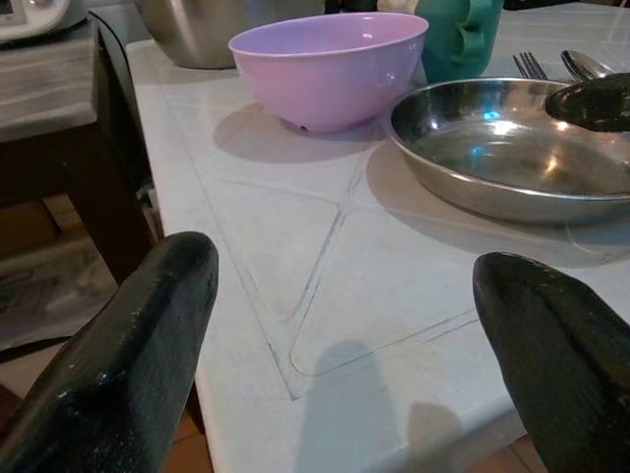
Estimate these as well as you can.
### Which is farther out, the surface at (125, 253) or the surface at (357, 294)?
the surface at (125, 253)

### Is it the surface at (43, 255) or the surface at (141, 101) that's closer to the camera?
the surface at (141, 101)

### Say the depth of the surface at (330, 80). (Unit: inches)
roughly 9.7 in

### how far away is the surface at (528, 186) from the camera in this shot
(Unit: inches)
roughly 8.6 in

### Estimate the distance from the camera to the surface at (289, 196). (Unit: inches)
roughly 9.2 in

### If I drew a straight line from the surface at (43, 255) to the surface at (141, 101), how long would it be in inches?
roughly 27.9 in

